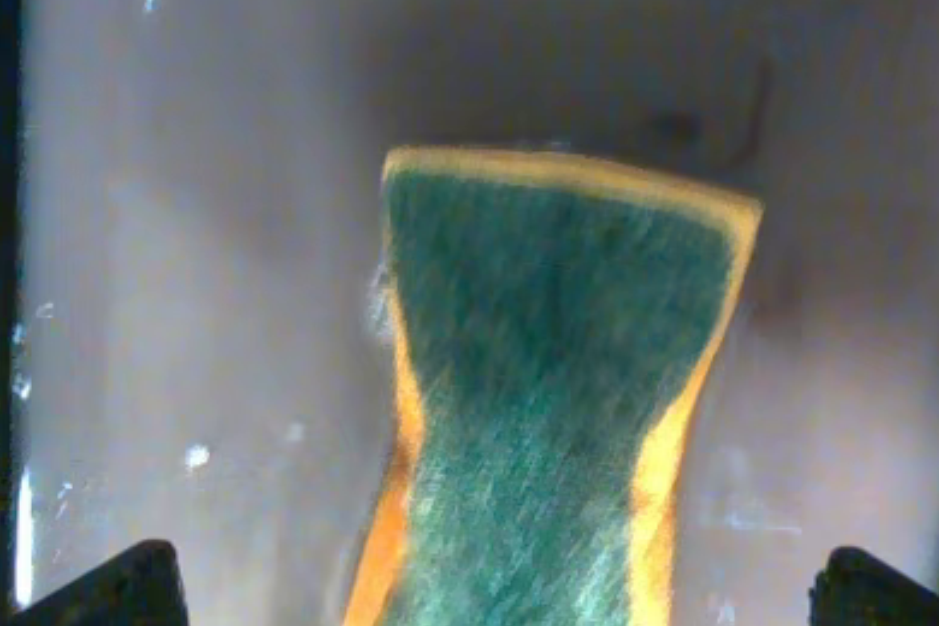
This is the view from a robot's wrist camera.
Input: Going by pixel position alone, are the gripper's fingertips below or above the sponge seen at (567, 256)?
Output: Below.
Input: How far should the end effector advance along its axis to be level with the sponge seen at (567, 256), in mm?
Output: 28 millimetres.
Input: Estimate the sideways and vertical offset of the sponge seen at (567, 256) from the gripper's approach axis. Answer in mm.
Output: Right: 10 millimetres and up: 32 millimetres.
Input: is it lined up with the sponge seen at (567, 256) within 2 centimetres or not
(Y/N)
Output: N.
